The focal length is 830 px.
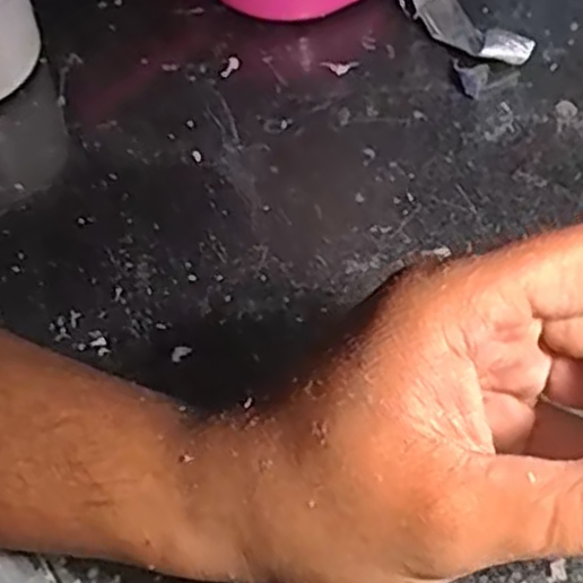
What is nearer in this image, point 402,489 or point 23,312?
point 402,489

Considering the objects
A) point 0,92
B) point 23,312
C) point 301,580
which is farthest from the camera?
point 0,92

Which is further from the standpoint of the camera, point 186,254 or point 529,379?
point 186,254

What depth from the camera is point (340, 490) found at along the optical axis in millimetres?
184

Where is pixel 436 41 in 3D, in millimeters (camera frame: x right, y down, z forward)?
(74, -128, 426)

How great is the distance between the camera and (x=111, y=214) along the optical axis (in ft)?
1.186

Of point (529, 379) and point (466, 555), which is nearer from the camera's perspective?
point (466, 555)

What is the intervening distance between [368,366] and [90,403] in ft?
0.292

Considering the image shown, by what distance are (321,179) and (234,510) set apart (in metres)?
0.202

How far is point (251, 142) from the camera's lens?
0.385 metres

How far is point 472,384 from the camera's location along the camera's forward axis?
0.184m

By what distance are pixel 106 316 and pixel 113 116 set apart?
0.124m

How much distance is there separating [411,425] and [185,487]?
6.4 centimetres

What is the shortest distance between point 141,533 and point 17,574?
87mm

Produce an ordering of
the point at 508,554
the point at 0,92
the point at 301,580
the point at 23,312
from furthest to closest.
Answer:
the point at 0,92
the point at 23,312
the point at 301,580
the point at 508,554

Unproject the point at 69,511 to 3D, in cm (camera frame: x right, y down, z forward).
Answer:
(-5.9, 5.9, 22.0)

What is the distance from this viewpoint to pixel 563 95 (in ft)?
1.325

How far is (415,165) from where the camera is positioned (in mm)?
380

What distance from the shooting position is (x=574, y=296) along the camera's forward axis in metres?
0.182

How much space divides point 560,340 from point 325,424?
60 millimetres

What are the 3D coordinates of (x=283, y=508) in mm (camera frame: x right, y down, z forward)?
(-2, 51, 191)

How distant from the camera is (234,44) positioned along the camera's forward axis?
16.85 inches

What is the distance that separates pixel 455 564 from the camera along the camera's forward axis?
0.175 m
